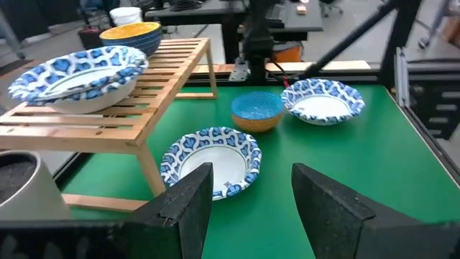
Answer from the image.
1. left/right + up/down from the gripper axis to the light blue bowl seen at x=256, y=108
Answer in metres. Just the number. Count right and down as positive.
(0.046, 0.080)
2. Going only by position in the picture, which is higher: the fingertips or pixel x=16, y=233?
the fingertips
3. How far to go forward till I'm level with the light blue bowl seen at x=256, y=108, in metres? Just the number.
0.435
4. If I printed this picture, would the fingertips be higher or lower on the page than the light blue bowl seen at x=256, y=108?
lower
